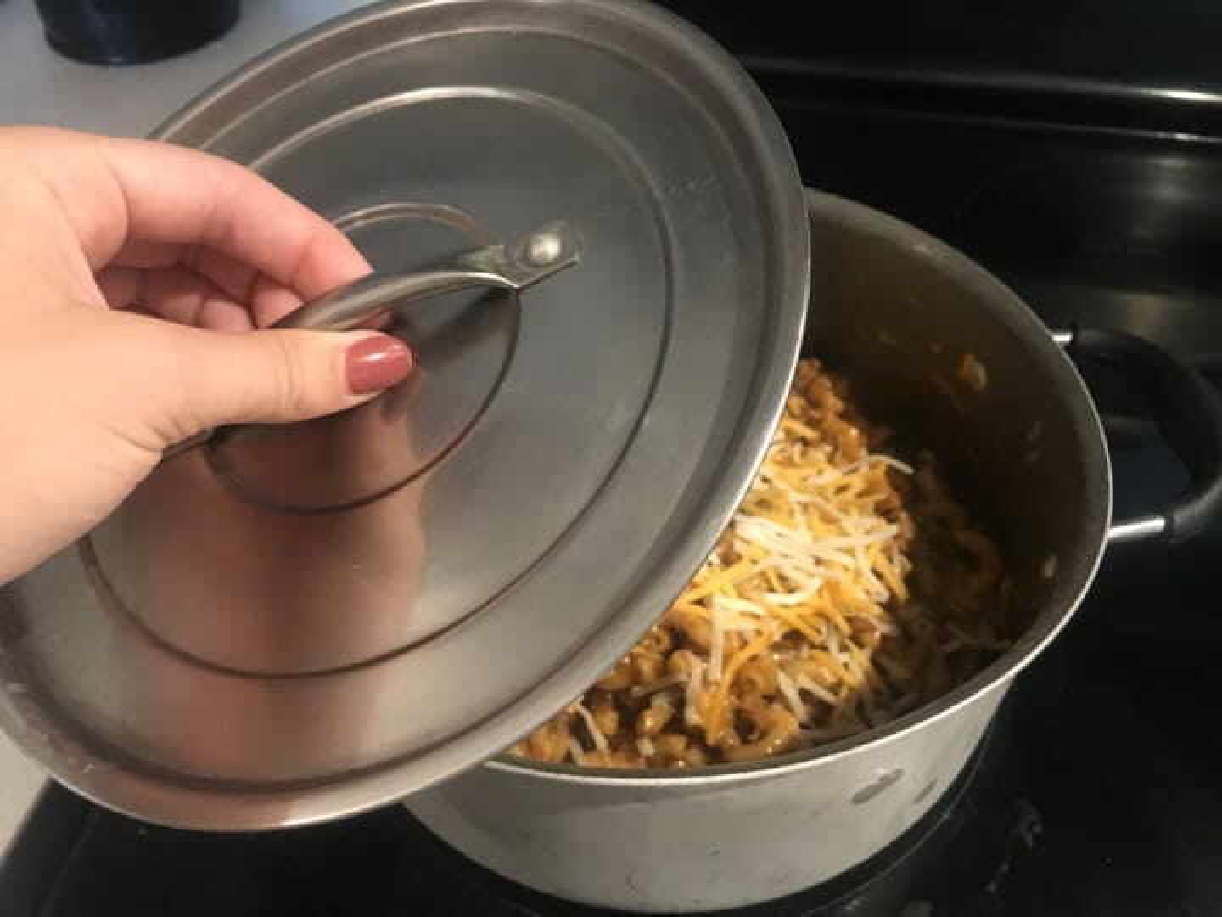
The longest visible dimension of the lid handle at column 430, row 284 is 0.128 m.
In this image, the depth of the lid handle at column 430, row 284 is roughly 0.522 m.
